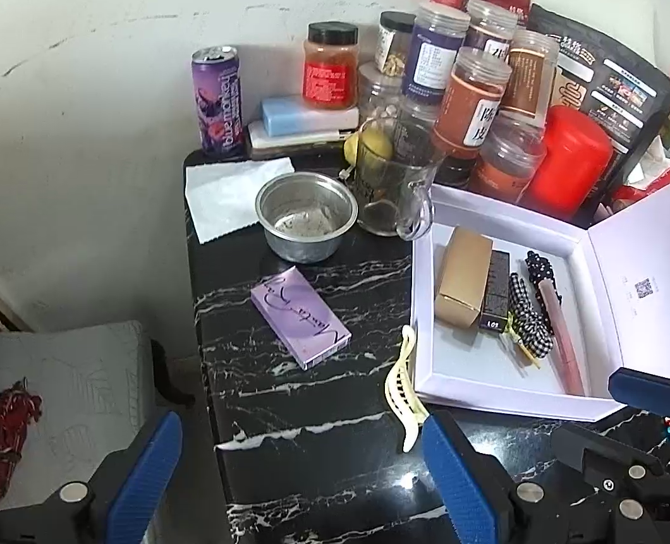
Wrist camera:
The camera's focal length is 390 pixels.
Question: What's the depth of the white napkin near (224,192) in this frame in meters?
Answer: About 0.421 metres

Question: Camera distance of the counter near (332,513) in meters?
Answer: About 0.255 metres

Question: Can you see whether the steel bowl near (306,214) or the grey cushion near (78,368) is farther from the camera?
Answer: The grey cushion

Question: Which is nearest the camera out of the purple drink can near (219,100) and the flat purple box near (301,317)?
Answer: The flat purple box

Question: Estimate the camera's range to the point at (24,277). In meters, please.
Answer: About 0.553 metres

